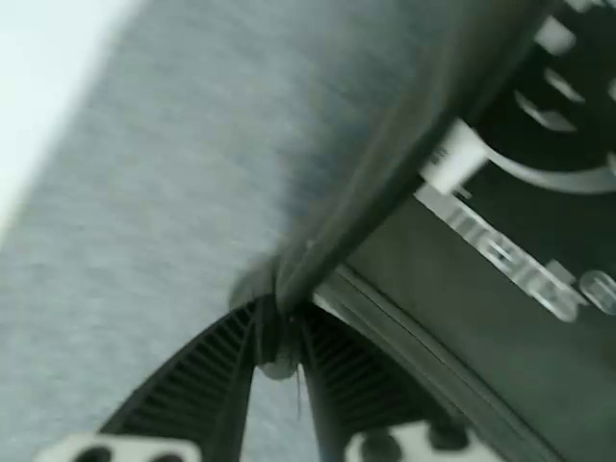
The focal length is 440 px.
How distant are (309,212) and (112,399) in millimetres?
185

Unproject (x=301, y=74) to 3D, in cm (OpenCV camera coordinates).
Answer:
(0.1, -7.1, 20.7)

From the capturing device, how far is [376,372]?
9.6 cm

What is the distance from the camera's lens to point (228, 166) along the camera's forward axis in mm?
229

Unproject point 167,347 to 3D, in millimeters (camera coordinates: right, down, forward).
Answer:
(-78, 73, 262)

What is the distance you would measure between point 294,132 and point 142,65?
0.09 metres

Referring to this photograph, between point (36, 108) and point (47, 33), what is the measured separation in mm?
44

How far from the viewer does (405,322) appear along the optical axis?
0.641 feet

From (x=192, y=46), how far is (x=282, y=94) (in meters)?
0.06

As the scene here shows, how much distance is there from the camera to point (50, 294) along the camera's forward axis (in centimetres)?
28.5

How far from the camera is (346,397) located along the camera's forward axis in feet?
0.30

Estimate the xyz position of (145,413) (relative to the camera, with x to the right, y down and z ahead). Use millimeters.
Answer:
(-29, 36, 84)

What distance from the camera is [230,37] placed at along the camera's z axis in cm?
21.5

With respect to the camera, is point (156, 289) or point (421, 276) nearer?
point (421, 276)

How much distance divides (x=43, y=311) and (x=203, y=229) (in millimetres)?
137

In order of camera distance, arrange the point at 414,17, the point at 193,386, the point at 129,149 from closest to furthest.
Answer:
1. the point at 193,386
2. the point at 414,17
3. the point at 129,149

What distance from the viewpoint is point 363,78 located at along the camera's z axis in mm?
198

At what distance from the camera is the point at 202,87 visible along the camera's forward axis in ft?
0.74

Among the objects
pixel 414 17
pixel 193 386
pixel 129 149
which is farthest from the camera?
pixel 129 149

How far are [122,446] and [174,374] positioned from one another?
0.02 metres

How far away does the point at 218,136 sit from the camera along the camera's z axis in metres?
0.23

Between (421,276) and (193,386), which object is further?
(421,276)

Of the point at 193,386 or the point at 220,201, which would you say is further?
the point at 220,201
